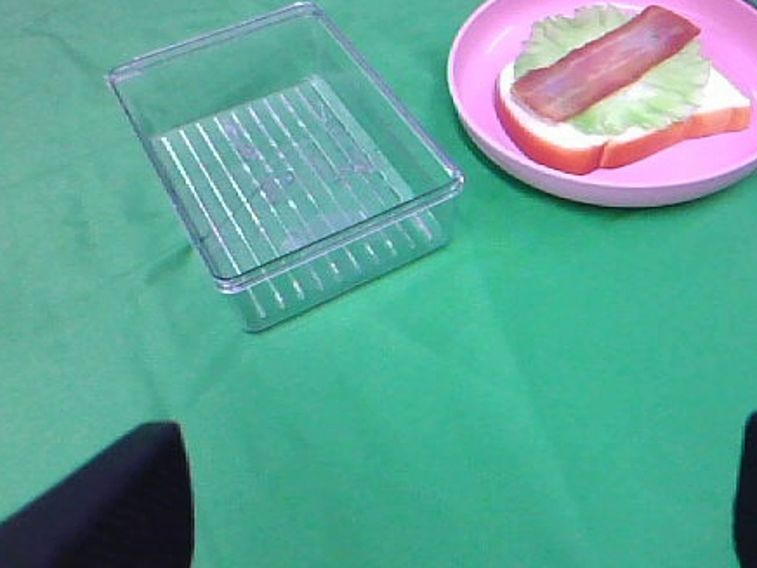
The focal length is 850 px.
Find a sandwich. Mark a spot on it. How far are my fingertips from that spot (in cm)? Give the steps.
Where the fingertips would meet: at (459, 477), depth ~ 12.1 cm
Sandwich: at (608, 85), depth ~ 50.6 cm
Ahead = object depth - fingertip depth = 50.6 - 12.1 = 38.5 cm
Right of the fingertips ~ 8.8 cm
Down from the fingertips ~ -13.0 cm
Straight-line distance = sqrt(ahead**2 + right**2 + down**2) = sqrt(38.5**2 + 8.8**2 + (-13.0)**2) = 41.6 cm
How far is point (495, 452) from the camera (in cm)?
38.9
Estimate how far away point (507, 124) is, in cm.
50.9
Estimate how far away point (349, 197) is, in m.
0.491
